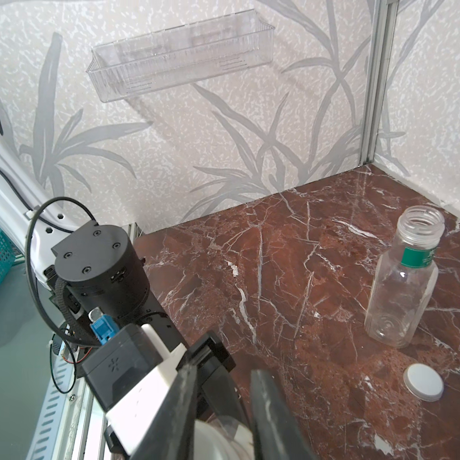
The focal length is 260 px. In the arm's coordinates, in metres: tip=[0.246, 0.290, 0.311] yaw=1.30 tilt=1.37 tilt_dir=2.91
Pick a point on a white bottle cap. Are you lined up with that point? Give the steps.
White bottle cap: at (423, 382)
Going straight down, the gripper lands: below the picture
Offset right in the picture ≈ 0.204 m
Offset up in the picture ≈ 0.107 m
Picture right, in the arm's axes = (cos(yaw), sin(yaw)) = (cos(1.30), sin(1.30)) = (0.267, 0.964)
Picture up, in the arm's axes = (-sin(yaw), cos(yaw)) = (-0.964, 0.267)
Move = offset right × picture right + offset up × picture up = 0.204 × (0.267, 0.964) + 0.107 × (-0.964, 0.267) = (-0.049, 0.225) m
Goal = tip + move = (0.246, 0.290) + (-0.049, 0.225) = (0.197, 0.515) m
Distance to move = √((-0.049)² + 0.225²) = 0.230 m
Lined up (within 0.02 m)? 0.230 ≥ 0.02, so no
